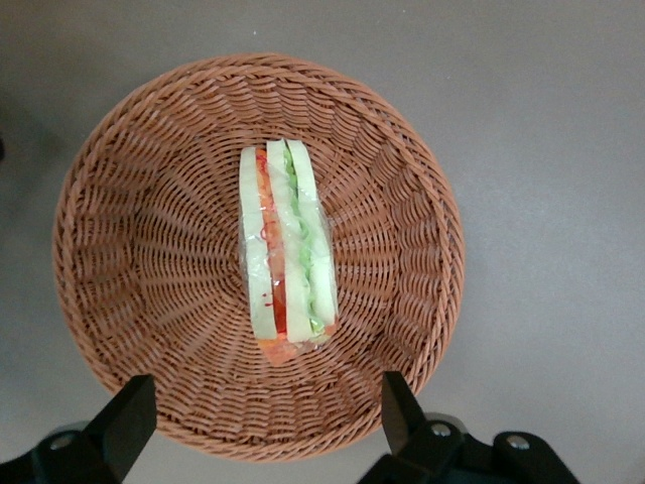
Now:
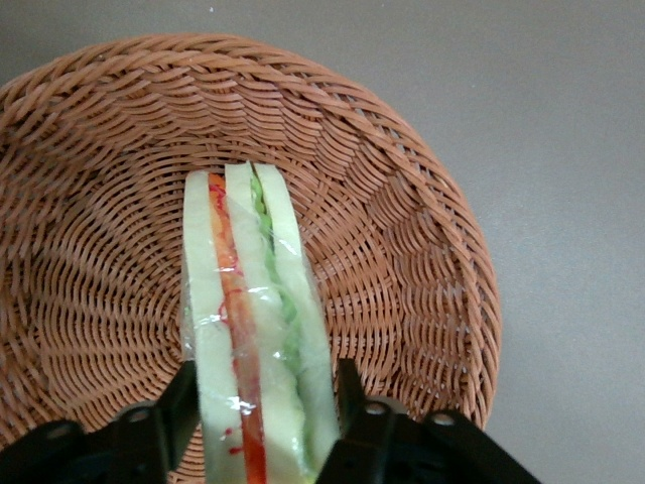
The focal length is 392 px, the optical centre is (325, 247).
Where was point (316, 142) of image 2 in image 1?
[331, 123]
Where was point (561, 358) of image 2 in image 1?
[526, 285]
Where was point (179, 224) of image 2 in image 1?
[236, 185]
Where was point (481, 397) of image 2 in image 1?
[452, 300]
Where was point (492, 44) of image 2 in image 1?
[461, 45]
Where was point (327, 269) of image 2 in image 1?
[341, 215]
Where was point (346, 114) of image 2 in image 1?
[350, 102]
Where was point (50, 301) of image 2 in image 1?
[147, 246]
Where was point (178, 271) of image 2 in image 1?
[236, 219]
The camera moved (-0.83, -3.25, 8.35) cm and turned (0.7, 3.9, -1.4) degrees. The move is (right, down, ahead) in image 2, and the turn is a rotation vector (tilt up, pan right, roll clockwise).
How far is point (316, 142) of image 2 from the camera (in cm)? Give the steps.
Match in image 1: (331, 123)
Lens distortion: small
Without the rotation = (331, 123) rotated by (-0.7, -3.9, 1.4) degrees = (307, 128)
Disparity in y = 128 − 142 = -14 px
Pixels from centre = 128 − 247 = -119 px
Depth = (focal length × move down − pixels from centre × move ahead) / disparity = (392 × (-3.25) − (-119) × 8.35) / (-14) = (-1274 − (-993.65)) / (-14) = -280.35 / (-14) = 20.0 cm
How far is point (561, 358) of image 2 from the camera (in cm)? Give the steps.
Match in image 1: (526, 285)
Lens distortion: small
Without the rotation = (526, 285) rotated by (-0.7, -3.9, 1.4) degrees = (493, 293)
Disparity in x = 493 − 561 = -68 px
Pixels from centre = 493 − 325 = 168 px
Depth = (focal length × move right − pixels from centre × move ahead) / disparity = (392 × (-0.83) − 168 × 8.35) / (-68) = (-325.36 − 1402.8) / (-68) = -1728.16 / (-68) = 25.4 cm
